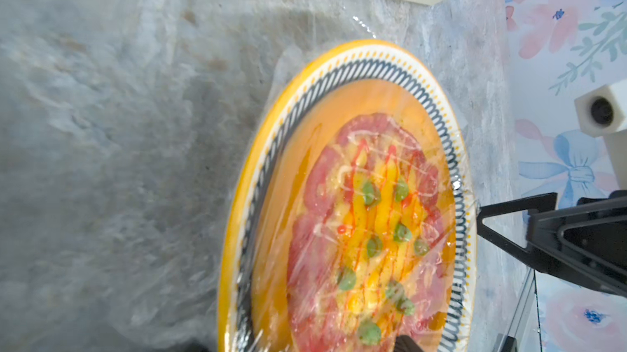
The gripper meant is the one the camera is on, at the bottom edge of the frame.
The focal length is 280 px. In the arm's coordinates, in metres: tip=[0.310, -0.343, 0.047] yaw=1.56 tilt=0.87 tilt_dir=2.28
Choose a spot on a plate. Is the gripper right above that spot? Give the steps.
Plate: pixel (231, 237)
Going straight down, the gripper lands at: (292, 338)
Error right in the picture: about -0.029 m
Error up in the picture: about 0.037 m
Picture right, in the arm's axes = (cos(yaw), sin(yaw)) = (cos(1.56), sin(1.56)) = (0.011, 1.000)
Picture up, in the arm's axes = (-sin(yaw), cos(yaw)) = (-1.000, 0.011)
Move = error right * picture right + error up * picture up = -0.029 * (0.011, 1.000) + 0.037 * (-1.000, 0.011) = (-0.037, -0.029) m
Target = tip + move = (0.310, -0.343) + (-0.037, -0.029) = (0.273, -0.372) m
Length of the move = sqrt((-0.037)^2 + (-0.029)^2) = 0.047 m
Lined up (within 0.02 m)? 0.047 >= 0.02, so no
